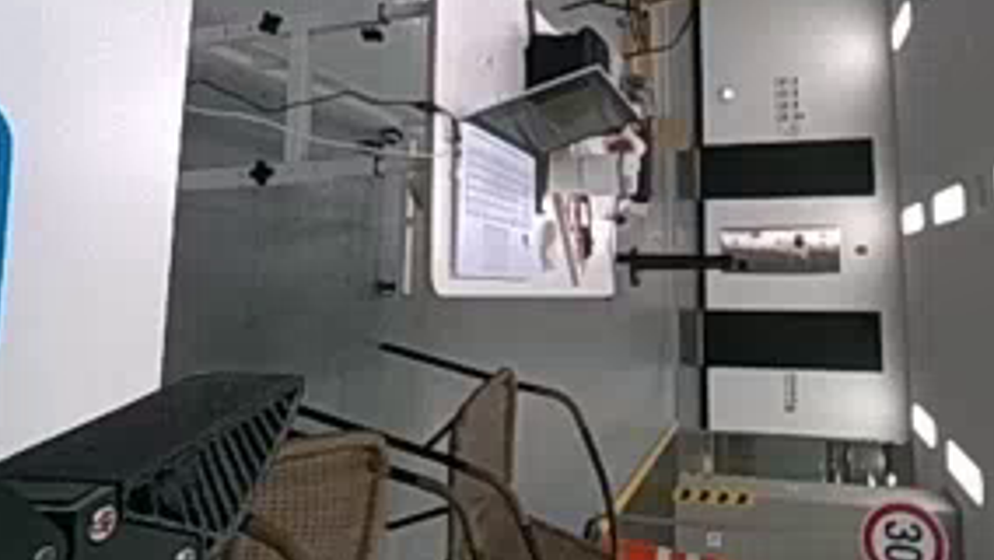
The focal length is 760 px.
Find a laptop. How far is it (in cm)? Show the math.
Location: (572, 110)
Edge pixels: (456, 265), (585, 66)
Apparent size = sqrt((585 - 456)^2 + (265 - 66)^2) = 237 px
Real size: about 36.4 cm
Depth = focal length * real size / apparent size = 760 * 36.4 / 237 = 116.7 cm
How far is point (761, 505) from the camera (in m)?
7.29
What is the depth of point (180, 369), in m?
1.56
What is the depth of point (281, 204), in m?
1.89
